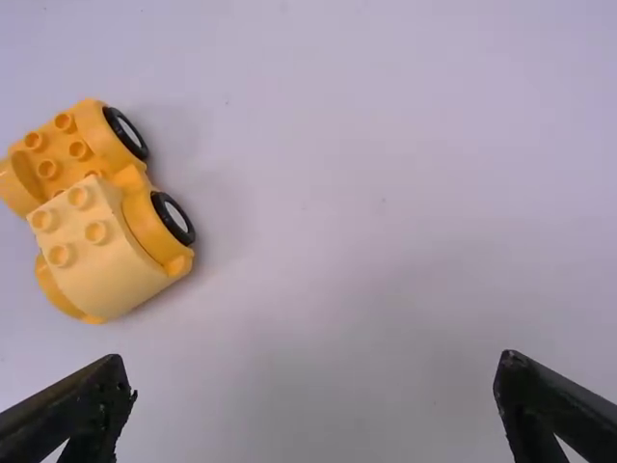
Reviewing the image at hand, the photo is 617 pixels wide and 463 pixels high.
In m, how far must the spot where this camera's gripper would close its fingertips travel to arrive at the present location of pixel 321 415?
0.078

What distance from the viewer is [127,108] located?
0.631ft

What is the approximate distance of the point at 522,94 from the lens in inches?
6.86

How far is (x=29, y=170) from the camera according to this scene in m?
0.165

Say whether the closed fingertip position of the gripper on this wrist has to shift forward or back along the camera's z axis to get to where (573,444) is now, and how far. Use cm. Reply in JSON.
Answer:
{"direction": "back", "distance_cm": 2.7}

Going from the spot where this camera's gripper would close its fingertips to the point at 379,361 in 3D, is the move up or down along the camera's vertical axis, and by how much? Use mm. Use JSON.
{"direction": "down", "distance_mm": 19}

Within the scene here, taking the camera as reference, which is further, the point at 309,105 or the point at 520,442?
the point at 309,105

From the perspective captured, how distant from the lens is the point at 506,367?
89mm

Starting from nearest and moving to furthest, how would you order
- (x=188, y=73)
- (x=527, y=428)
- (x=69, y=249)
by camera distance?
(x=527, y=428) < (x=69, y=249) < (x=188, y=73)

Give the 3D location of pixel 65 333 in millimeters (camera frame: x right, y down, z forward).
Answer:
(-116, 46, 177)

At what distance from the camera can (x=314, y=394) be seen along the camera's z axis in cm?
16.2

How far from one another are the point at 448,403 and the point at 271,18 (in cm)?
20.0

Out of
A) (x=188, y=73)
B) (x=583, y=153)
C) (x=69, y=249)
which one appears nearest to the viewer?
(x=69, y=249)

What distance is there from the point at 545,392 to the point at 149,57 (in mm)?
217

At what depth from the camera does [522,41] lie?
17.8cm

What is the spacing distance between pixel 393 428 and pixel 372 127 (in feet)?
0.438

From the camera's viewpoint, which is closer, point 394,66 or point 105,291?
point 105,291

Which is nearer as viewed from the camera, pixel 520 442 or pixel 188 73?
pixel 520 442

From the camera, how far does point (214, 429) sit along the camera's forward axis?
0.538 feet

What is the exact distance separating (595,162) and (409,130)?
0.083 metres

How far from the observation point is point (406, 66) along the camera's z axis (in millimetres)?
182

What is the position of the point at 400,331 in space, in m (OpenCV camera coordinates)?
(0.039, 0.041, 0.163)

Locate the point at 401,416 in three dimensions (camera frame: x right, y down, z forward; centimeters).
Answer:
(3.8, 7.6, 15.8)

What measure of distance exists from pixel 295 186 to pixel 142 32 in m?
0.120

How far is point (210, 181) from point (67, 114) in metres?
0.068

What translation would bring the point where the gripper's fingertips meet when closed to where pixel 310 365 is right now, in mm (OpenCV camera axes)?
(0, 21, 70)

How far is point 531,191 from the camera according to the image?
167 mm
